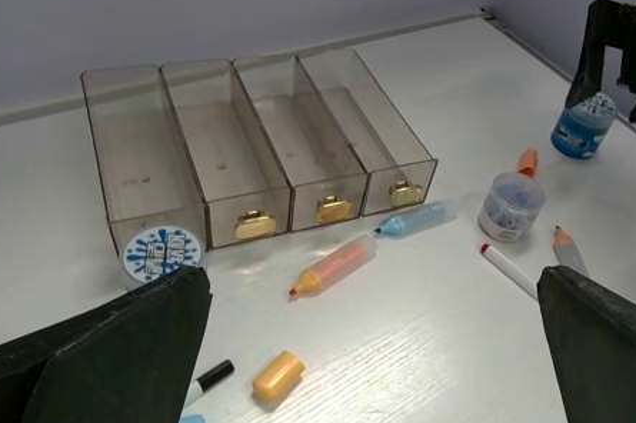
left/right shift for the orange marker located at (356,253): 3 centimeters to the left
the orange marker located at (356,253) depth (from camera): 55 centimeters
